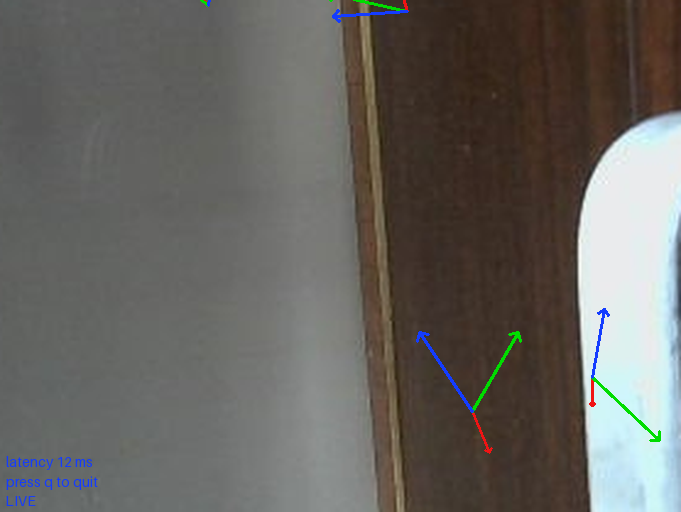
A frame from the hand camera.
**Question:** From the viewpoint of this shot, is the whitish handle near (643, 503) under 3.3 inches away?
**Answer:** no

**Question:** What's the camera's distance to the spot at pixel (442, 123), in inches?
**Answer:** 10.1 inches

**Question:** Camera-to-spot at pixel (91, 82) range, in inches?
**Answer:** 10.7 inches

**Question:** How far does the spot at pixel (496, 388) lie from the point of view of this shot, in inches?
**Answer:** 9.7 inches

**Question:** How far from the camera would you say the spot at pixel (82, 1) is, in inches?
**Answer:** 10.6 inches

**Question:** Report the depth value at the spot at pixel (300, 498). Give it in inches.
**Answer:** 11.7 inches

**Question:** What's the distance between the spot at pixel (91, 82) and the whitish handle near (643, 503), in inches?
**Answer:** 6.9 inches

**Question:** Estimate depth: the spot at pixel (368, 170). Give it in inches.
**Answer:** 11.5 inches

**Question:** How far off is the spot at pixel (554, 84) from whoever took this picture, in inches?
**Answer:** 8.5 inches

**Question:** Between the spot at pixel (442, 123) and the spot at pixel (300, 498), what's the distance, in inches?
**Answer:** 4.2 inches

